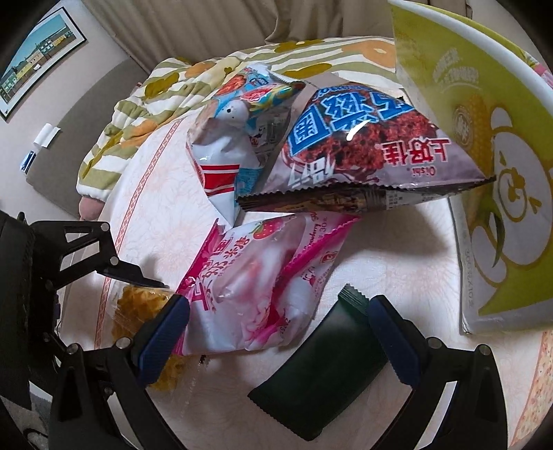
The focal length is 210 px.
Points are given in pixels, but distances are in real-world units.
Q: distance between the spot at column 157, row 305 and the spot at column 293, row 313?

About 4.0 inches.

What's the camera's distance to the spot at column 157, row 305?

Maybe 5.2 inches.

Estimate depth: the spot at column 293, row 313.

4.1 inches or so.

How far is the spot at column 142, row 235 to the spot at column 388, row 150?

9.2 inches or so.

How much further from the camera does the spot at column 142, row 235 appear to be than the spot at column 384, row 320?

Depth difference is 4.6 inches.

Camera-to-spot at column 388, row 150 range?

I'd estimate 2.9 inches.

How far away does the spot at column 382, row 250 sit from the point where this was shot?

That's 5.0 inches.

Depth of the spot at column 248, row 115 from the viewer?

Approximately 4.3 inches.

